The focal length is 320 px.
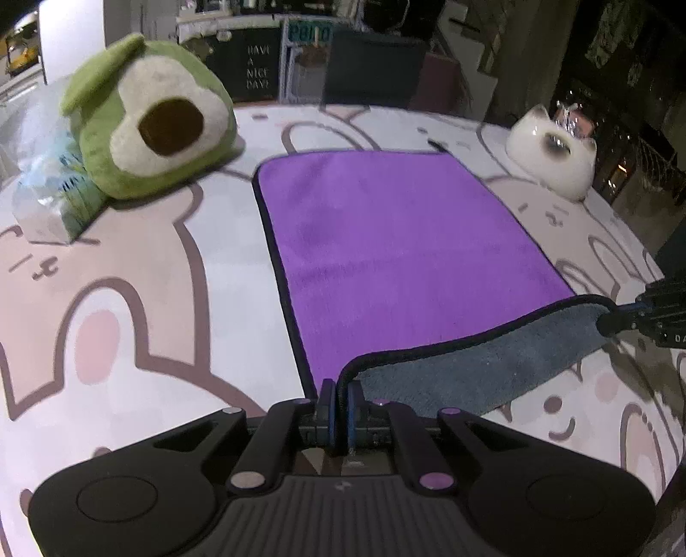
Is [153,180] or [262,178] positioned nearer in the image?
[153,180]

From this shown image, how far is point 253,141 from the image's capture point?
0.360 m

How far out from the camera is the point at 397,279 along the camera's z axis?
0.249 m

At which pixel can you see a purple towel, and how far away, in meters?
(386, 240), 0.273 meters

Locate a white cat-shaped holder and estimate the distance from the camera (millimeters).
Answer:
(553,154), 393 millimeters

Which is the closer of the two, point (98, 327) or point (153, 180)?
point (98, 327)

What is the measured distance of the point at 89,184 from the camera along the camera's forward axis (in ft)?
0.720

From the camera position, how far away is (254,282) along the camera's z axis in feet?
0.767

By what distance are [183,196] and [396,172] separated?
0.785 ft

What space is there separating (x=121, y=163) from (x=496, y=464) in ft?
1.100

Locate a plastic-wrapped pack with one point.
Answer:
[47, 189]

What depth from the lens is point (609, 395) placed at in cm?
22.1

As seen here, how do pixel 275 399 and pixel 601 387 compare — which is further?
pixel 601 387

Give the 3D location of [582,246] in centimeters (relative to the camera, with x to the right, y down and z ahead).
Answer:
(34.1, -9.6, 35.4)

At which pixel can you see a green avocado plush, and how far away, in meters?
[150,116], 0.220 meters

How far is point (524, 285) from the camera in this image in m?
0.273

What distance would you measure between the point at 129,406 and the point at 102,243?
0.556 feet

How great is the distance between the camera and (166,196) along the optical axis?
0.280m

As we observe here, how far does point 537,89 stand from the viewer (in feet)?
6.347

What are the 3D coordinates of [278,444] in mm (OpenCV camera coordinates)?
(-16, 33, 76)

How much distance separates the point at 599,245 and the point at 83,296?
0.642 metres
